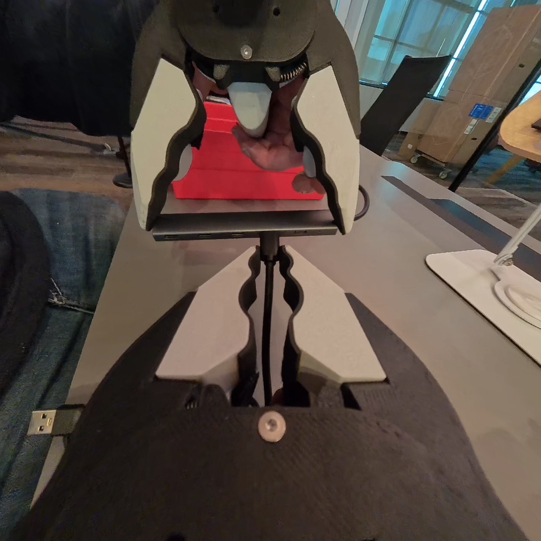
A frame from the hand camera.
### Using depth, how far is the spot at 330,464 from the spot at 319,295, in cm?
5.7 cm

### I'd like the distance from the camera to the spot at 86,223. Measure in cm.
30.6 cm

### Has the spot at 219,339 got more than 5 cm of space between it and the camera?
yes

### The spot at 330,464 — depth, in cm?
4.4 cm

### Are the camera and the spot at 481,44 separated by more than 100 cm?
yes

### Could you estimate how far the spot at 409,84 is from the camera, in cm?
103.9 cm

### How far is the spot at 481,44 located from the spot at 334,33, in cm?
429.3 cm

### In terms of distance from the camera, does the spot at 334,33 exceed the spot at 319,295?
yes

